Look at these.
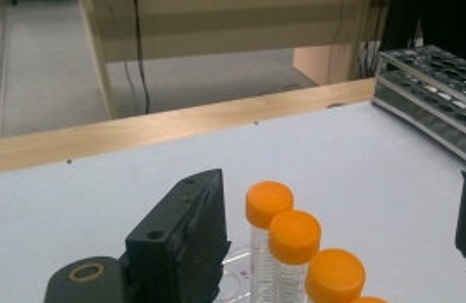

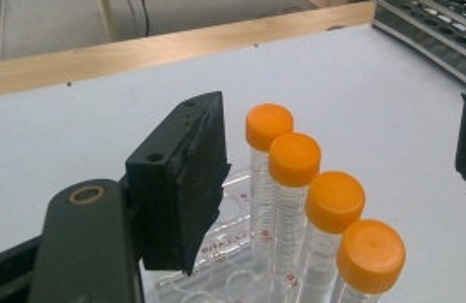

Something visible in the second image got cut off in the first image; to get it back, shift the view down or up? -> Down.
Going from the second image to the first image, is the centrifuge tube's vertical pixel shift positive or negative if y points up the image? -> Negative.
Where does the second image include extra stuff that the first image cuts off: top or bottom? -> Bottom.
